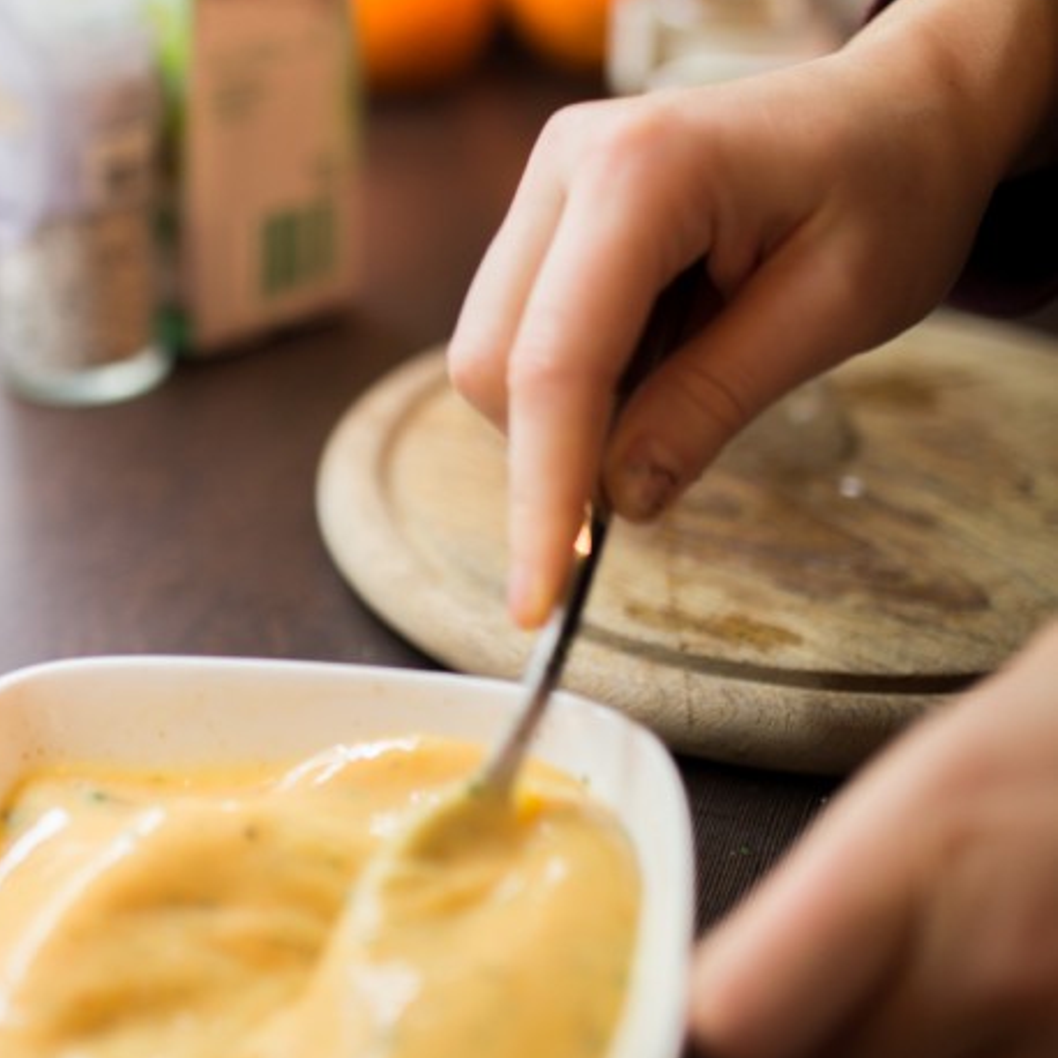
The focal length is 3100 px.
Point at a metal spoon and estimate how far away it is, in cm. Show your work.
Position in the image: (550, 638)
Endpoints: (437, 860), (701, 269)
Apparent span = sqrt((701 - 437)^2 + (860 - 269)^2) = 647 px
True span: about 11.7 cm
Distance from the camera = focal length * true span / apparent span = 3100 * 11.7 / 647 = 56.1 cm
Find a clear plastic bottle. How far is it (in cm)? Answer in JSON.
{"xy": [63, 26], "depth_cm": 74.8}
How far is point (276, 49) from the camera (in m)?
0.777
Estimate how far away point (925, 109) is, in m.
0.637
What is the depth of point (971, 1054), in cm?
51.0
